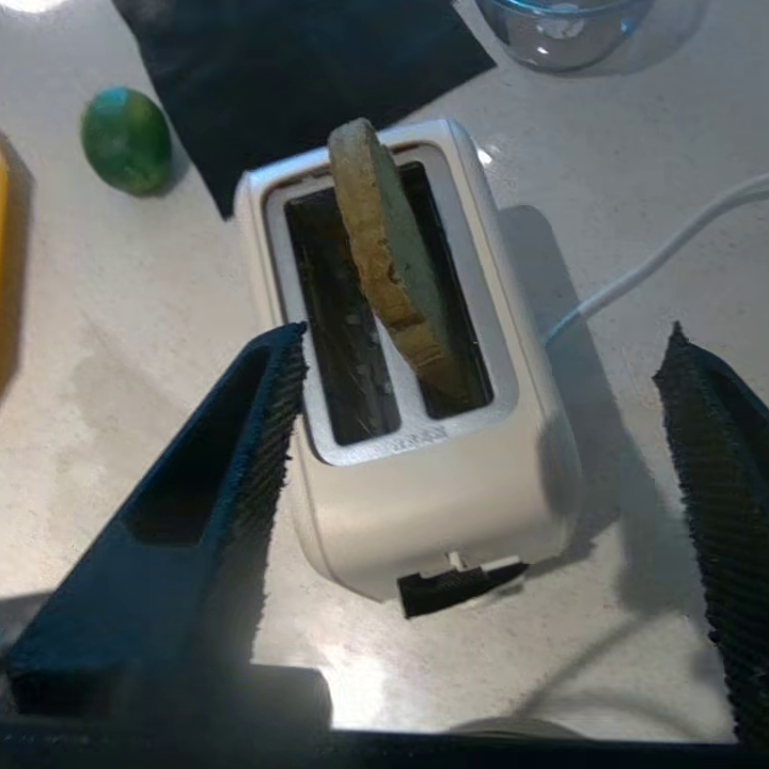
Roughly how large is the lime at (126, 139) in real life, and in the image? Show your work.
Physical size ≈ 7.3 cm
Endpoints: (126, 88), (126, 191)
Size in the image = 191 - 88 = 103 px
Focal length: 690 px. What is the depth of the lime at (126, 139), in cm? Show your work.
Depth = focal length · physical size / size in the image = 690 · 7.3 / 103 = 48.9 cm
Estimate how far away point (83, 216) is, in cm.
53.0
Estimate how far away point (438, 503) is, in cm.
29.0
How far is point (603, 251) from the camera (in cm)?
49.9
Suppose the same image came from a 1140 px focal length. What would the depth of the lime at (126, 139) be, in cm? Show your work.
Depth = focal length · physical size / size in the image = 1140 · 7.3 / 103 = 80.8 cm
